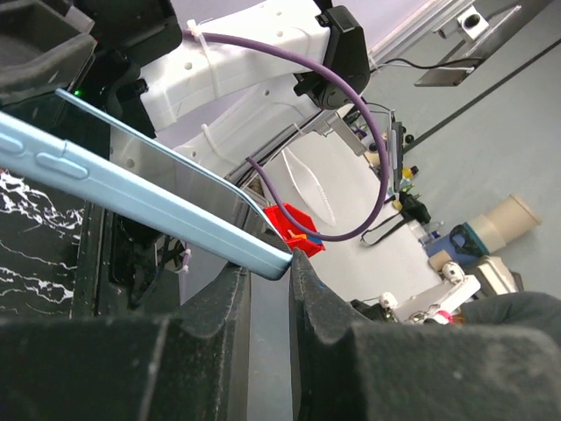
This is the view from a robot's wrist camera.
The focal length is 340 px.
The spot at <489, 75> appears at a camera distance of 2607 mm.
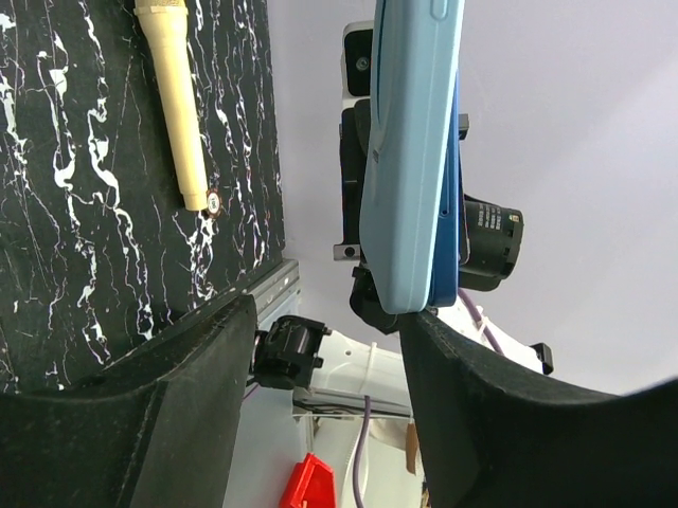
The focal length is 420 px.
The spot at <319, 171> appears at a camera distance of 750 mm.
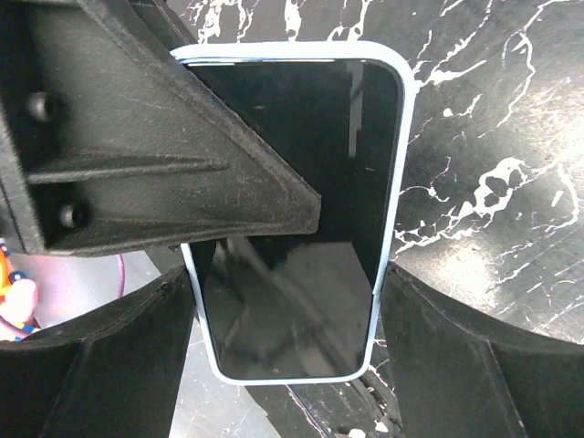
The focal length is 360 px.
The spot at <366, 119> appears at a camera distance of 105 mm.
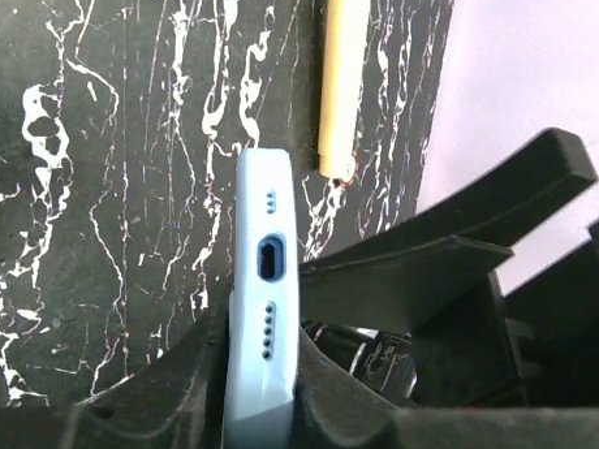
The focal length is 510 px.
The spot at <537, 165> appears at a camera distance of 156 mm.
